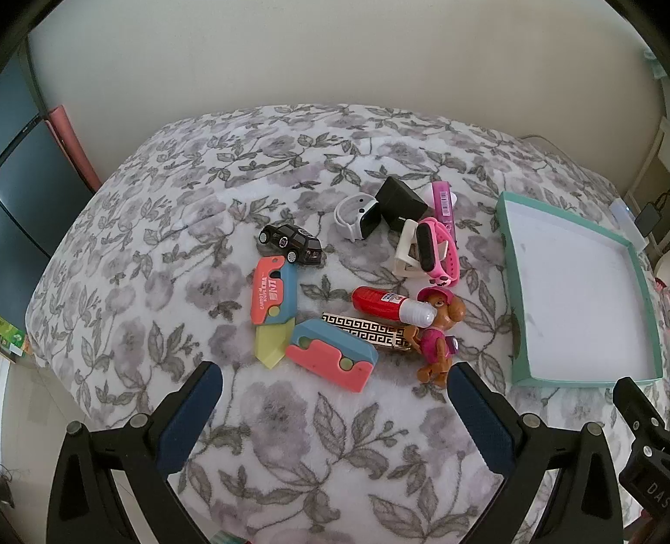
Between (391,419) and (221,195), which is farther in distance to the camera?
(221,195)

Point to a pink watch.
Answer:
[436, 250]

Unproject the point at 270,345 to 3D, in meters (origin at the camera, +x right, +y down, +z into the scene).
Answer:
(-0.056, 0.063, 0.220)

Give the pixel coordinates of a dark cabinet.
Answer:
[14,199]

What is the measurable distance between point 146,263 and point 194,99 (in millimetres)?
587

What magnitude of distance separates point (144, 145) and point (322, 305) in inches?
29.76

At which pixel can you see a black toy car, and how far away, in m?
[292, 243], 0.258 m

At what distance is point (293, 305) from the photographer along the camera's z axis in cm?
23.9

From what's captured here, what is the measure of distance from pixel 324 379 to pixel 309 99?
603 millimetres

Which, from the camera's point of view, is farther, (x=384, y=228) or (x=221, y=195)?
(x=221, y=195)

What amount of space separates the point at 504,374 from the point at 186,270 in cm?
36.5

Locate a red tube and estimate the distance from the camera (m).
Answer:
(386, 303), 0.211 m

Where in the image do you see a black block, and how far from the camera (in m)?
(399, 202), 0.270 m

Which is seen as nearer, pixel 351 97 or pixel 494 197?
pixel 494 197

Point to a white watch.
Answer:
[356, 214]

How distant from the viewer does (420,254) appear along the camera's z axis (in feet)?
0.781

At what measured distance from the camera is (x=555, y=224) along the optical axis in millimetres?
283

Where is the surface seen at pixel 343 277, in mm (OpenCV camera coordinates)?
(9, 5, 268)

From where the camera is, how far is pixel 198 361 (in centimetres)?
22.8

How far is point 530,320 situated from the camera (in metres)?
0.220

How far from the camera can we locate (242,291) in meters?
0.267

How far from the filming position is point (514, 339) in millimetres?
209

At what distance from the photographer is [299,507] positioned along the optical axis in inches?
5.91
